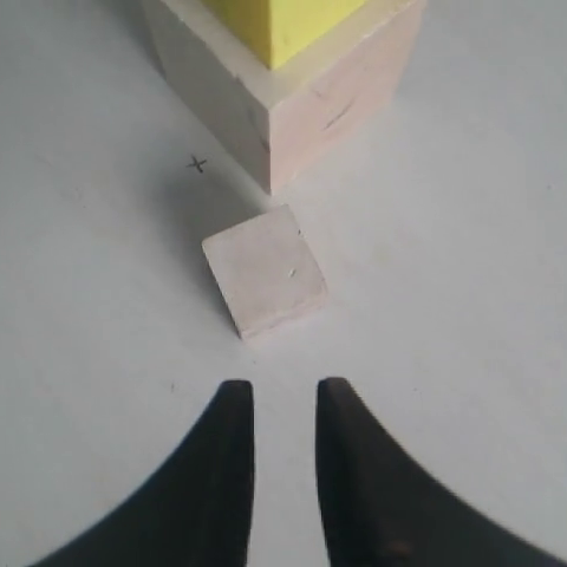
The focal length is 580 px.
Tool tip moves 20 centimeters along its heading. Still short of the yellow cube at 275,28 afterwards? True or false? False.
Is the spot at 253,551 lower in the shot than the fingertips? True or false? True.
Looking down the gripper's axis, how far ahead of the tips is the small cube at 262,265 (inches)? 4 inches.
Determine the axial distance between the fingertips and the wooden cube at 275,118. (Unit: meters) 0.11 meters.
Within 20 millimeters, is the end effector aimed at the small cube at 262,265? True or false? True.
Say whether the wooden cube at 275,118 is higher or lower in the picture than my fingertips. Higher.
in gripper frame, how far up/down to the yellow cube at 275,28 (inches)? Up 3 inches.
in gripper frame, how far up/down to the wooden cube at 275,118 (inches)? Up 2 inches.
